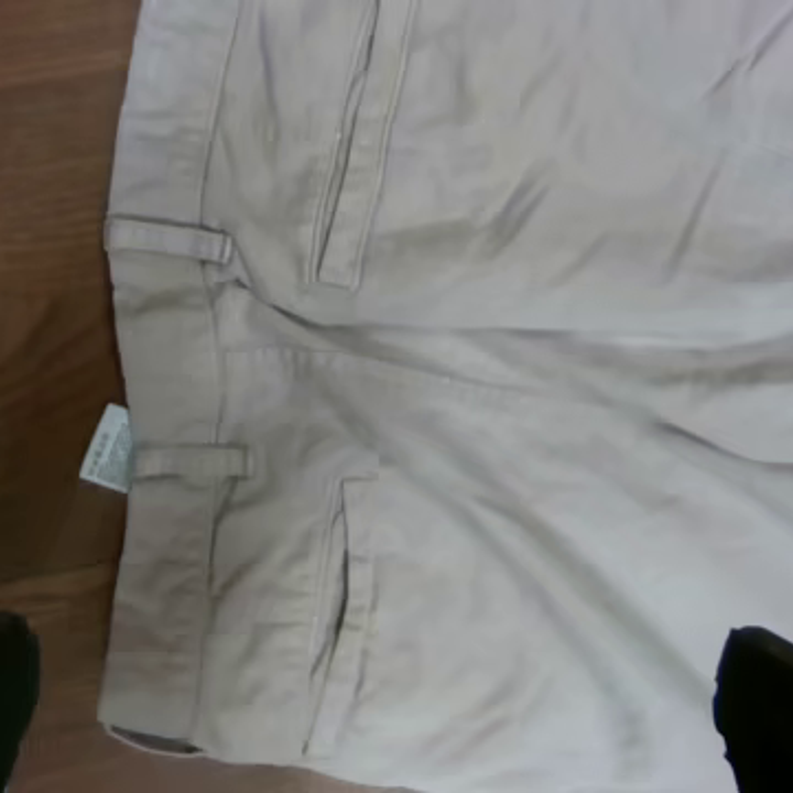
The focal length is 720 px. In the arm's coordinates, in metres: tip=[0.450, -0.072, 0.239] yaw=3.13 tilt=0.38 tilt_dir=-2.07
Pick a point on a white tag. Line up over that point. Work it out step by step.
White tag: pixel (104, 448)
Where the gripper would land: (284, 407)
Offset right in the picture ≈ -0.082 m
Offset up in the picture ≈ -0.018 m
Picture right, in the arm's axes = (cos(yaw), sin(yaw)) = (cos(3.13), sin(3.13)) = (-1.000, 0.012)
Picture up, in the arm's axes = (-sin(yaw), cos(yaw)) = (-0.012, -1.000)
Move = offset right * picture right + offset up * picture up = -0.082 * (-1.000, 0.012) + (-0.018) * (-0.012, -1.000) = (0.082, 0.017) m
Goal = tip + move = (0.450, -0.072) + (0.082, 0.017) = (0.532, -0.055) m
Length of the move = sqrt(0.082^2 + 0.017^2) = 0.084 m
Lined up before the move (within 0.02 m)? 0.084 >= 0.02, so no
